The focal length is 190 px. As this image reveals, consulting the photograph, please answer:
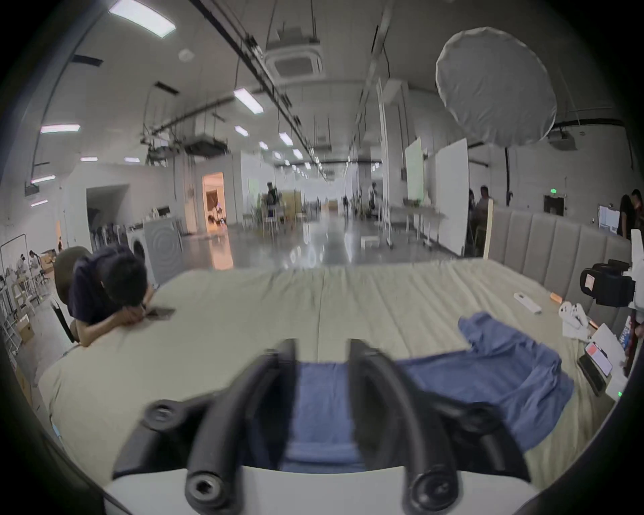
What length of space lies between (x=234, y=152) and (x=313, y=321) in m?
7.598

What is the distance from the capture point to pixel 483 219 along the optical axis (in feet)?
9.721

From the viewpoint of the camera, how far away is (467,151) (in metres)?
1.869

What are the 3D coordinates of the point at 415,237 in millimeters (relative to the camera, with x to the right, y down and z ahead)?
(2104, -471, 3997)

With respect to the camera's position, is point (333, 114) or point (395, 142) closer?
point (395, 142)

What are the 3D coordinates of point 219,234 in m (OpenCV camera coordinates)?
(-3.441, -0.794, 5.773)

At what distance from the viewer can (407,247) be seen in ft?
10.724

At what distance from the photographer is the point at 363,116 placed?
5.735 m

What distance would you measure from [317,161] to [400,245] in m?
5.214

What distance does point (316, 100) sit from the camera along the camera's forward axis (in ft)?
17.360

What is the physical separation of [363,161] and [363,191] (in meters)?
1.217

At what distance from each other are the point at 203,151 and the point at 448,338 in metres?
7.851

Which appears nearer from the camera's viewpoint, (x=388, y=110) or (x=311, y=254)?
(x=311, y=254)

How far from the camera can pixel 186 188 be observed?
5.840 metres

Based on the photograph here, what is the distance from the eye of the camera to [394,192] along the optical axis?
5335 millimetres

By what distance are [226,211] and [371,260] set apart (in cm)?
617.6

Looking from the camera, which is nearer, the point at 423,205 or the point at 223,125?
the point at 423,205

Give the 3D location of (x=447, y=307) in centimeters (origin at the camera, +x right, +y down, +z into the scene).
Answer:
(42.1, 16.5, 54.3)

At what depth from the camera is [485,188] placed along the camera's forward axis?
2.889 metres

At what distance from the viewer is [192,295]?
70.5 cm

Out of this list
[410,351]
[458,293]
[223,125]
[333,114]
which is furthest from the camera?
[333,114]

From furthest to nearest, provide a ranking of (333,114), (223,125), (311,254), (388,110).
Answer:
(333,114) > (223,125) > (388,110) > (311,254)

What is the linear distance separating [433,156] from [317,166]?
4.728m
